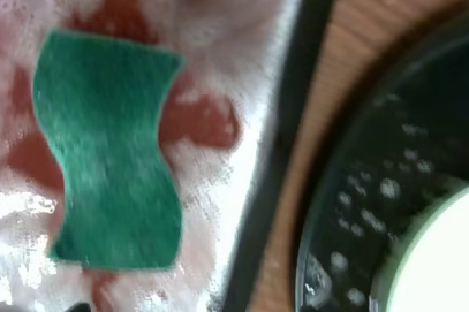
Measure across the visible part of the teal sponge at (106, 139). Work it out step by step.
True size ≈ 11.5 cm
Endpoints: (105, 270), (108, 37)
Size in the image = sqrt((108 - 105)^2 + (270 - 37)^2) = 233 px
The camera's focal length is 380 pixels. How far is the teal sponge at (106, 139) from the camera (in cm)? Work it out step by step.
Distance = focal length * true size / size in the image = 380 * 11.5 / 233 = 18.8 cm
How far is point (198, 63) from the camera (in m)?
0.205
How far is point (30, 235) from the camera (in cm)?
19.9
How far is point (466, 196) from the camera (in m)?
0.267
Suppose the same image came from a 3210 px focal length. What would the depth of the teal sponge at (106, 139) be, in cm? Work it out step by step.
Distance = focal length * true size / size in the image = 3210 * 11.5 / 233 = 158.4 cm
